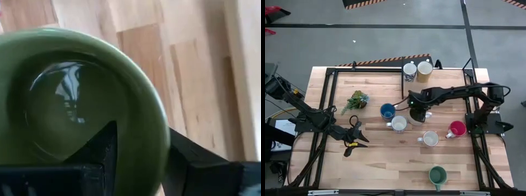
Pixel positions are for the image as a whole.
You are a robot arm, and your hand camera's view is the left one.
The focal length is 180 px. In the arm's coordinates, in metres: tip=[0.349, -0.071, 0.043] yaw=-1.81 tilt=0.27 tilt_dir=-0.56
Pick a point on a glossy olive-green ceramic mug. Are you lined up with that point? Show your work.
Glossy olive-green ceramic mug: at (50, 103)
Spot straight below the gripper: (125, 113)
Offset right in the picture ≈ -0.061 m
Offset up in the picture ≈ 0.011 m
Picture right, in the arm's axes = (cos(yaw), sin(yaw)) = (cos(-1.81), sin(-1.81)) = (-0.237, -0.972)
Picture up, in the arm's axes = (-sin(yaw), cos(yaw)) = (0.972, -0.237)
Move = offset right × picture right + offset up × picture up = -0.061 × (-0.237, -0.972) + 0.011 × (0.972, -0.237) = (0.025, 0.057) m
New position = tip + move = (0.349, -0.071) + (0.025, 0.057) = (0.374, -0.014) m
Length of the move = √(0.025² + 0.057²) = 0.062 m
Lined up (within 0.02 m)? 0.062 ≥ 0.02, so no
